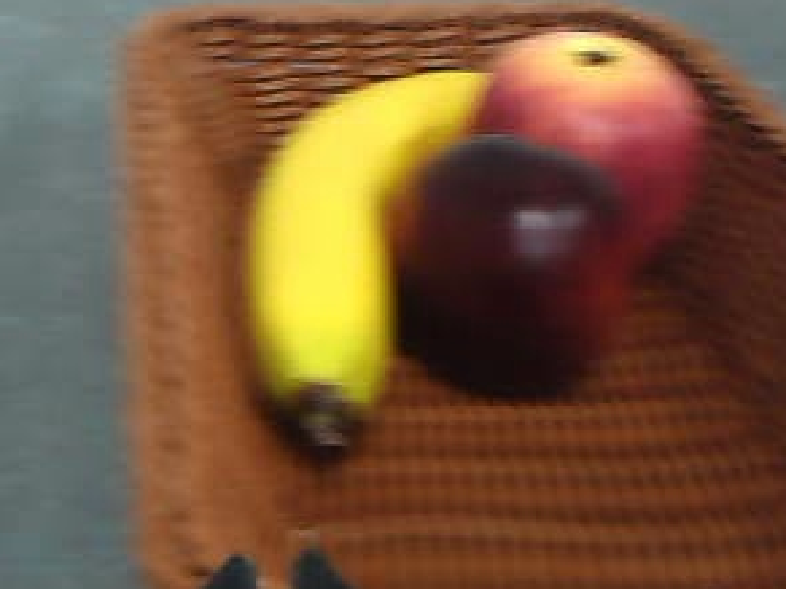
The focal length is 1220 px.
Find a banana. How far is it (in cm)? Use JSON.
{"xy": [318, 281], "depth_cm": 30.1}
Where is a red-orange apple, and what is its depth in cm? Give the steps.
Position in the image: (598, 95)
Opposite edges: (508, 45), (693, 190)
Span in the image = sqrt((693 - 508)**2 + (190 - 45)**2) = 235 px
Real span ~ 6.9 cm
Depth = focal length * real span / span in the image = 1220 * 6.9 / 235 = 35.8 cm
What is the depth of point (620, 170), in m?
0.334
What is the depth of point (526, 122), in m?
0.343
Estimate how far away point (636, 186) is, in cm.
33.7
